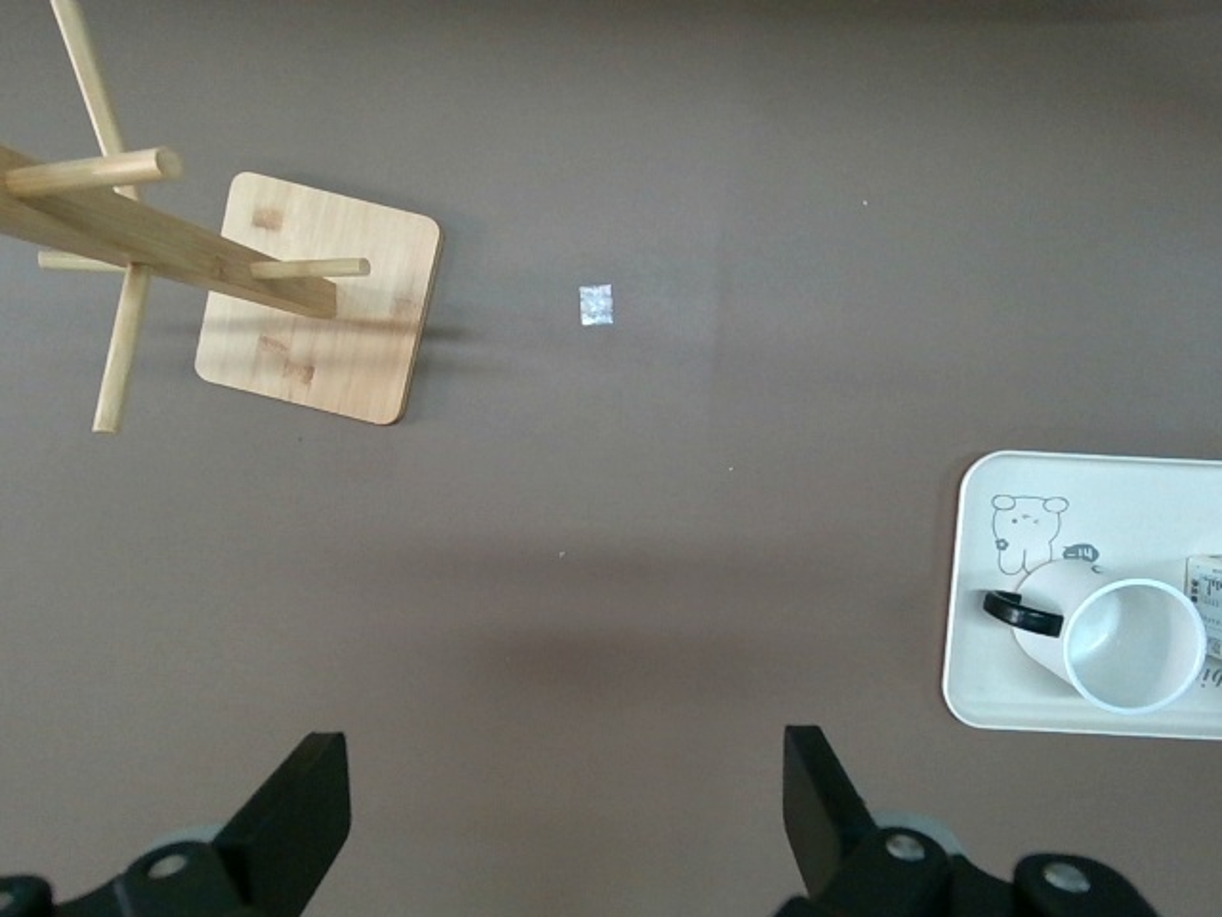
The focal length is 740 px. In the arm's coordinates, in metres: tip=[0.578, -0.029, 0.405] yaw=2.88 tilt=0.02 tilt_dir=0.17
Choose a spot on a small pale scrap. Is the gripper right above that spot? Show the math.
Small pale scrap: pixel (596, 297)
Spot straight below the gripper: (616, 495)
Offset right in the image ~ -0.011 m
Offset up in the image ~ 0.151 m
Image right, in the arm's axes = (cos(yaw), sin(yaw)) = (cos(2.88), sin(2.88)) = (-0.966, 0.259)
Image up, in the arm's axes = (-sin(yaw), cos(yaw)) = (-0.259, -0.966)
Move = offset right * image right + offset up * image up = -0.011 * (-0.966, 0.259) + 0.151 * (-0.259, -0.966) = (-0.028, -0.149) m
Goal = tip + move = (0.578, -0.029) + (-0.028, -0.149) = (0.550, -0.178) m
Length of the move = sqrt((-0.028)**2 + (-0.149)**2) = 0.152 m
Lined up (within 0.02 m)? 0.152 >= 0.02, so no
